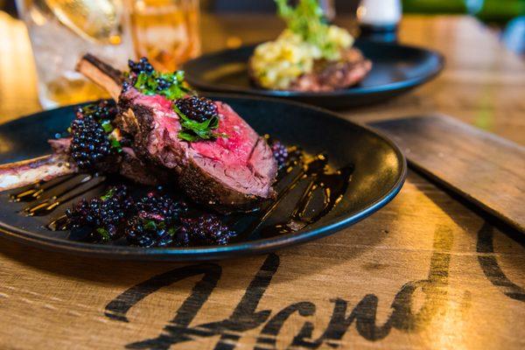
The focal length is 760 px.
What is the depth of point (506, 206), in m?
0.43
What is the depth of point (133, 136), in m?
0.46
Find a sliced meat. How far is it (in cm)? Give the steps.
Pixel: (196, 161)
Edge pixels: (79, 66), (273, 194)
Span in pixels = sqrt((273 - 79)**2 + (194 - 66)**2) = 232 px
True span ~ 13.6 cm
Depth = focal length * true span / span in pixels = 760 * 13.6 / 232 = 44.6 cm
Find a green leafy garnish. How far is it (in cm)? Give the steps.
Pixel: (153, 84)
Edge pixels: (135, 81), (189, 89)
Span in pixels = sqrt((189 - 135)**2 + (89 - 81)**2) = 55 px
True span ~ 3.4 cm
Depth = focal length * true span / span in pixels = 760 * 3.4 / 55 = 47.0 cm
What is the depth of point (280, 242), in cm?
36.6
